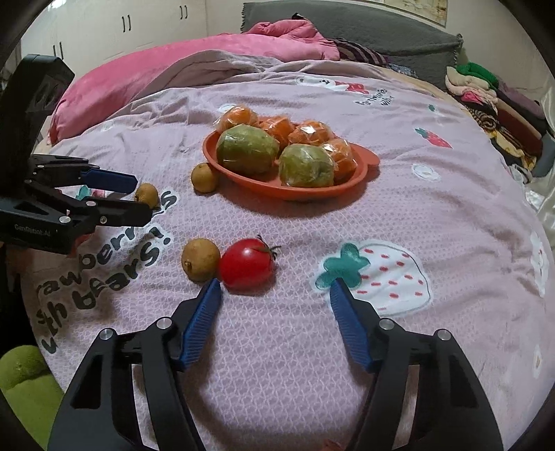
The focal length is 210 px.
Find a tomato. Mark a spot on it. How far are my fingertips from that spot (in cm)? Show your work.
Where the fingertips would meet: pixel (276, 287), depth: about 12.9 cm
Tomato: pixel (247, 263), depth: about 11.5 cm
Ahead = object depth - fingertip depth = 11.5 - 12.9 = -1.4 cm
Right of the fingertips: about -1.6 cm
Down from the fingertips: about -1.7 cm
Straight-line distance = sqrt(ahead^2 + right^2 + down^2) = sqrt((-1.4)^2 + (-1.6)^2 + (-1.7)^2) = 2.7 cm
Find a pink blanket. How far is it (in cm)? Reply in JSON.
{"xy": [286, 47], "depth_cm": 53.6}
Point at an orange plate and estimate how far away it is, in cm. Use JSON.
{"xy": [269, 185], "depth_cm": 13.5}
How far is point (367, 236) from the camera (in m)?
0.131
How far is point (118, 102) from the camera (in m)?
0.301
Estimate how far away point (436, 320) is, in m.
0.093
